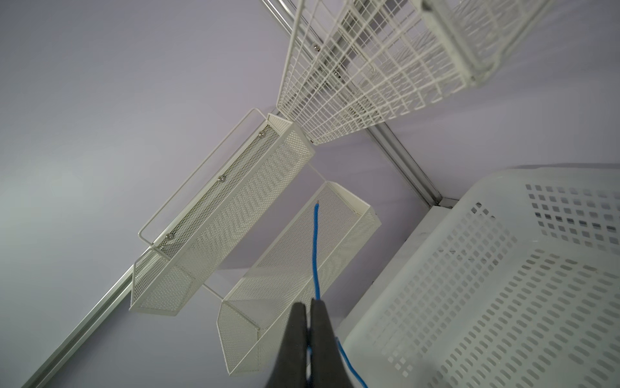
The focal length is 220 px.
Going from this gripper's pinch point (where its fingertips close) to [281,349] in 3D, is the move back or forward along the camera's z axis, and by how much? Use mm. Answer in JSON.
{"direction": "back", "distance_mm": 26}

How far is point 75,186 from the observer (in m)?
0.395

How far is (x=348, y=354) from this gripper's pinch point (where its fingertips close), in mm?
264

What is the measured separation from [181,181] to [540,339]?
56.7cm

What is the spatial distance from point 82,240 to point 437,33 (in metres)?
0.587

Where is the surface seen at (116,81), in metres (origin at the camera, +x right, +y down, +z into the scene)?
(-0.341, -0.179, 0.391)

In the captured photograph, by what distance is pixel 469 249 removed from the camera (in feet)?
1.030

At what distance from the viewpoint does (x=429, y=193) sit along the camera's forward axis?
536 millimetres

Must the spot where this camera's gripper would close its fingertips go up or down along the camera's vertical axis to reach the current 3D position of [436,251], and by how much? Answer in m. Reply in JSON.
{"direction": "down", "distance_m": 0.035}

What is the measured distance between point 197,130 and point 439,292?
19.15 inches

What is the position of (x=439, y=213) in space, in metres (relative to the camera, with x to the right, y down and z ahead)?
(0.292, 0.054, 0.478)

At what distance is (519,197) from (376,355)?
282mm

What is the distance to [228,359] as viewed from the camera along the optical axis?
336 millimetres

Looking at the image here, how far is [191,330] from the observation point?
460mm

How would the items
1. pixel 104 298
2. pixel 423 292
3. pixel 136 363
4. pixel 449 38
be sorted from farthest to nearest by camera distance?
pixel 136 363 → pixel 104 298 → pixel 423 292 → pixel 449 38

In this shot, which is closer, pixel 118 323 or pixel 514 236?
pixel 514 236

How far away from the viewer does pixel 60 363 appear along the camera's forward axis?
1.311 ft

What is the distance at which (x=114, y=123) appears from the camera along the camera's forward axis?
39.7cm

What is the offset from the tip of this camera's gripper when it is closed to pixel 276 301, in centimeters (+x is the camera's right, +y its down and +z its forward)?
(-6.2, 17.0, 35.9)

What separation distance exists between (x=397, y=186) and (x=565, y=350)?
0.349 m

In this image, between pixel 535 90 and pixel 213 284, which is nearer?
pixel 535 90

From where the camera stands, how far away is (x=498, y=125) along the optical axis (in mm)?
294

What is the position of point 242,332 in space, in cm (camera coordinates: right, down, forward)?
(-11.7, 24.6, 39.5)

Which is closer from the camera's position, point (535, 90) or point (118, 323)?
point (535, 90)

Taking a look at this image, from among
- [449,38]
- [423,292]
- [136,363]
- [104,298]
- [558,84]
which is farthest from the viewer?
[136,363]

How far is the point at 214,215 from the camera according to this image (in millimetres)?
296

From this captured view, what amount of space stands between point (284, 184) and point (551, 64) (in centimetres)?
32.0
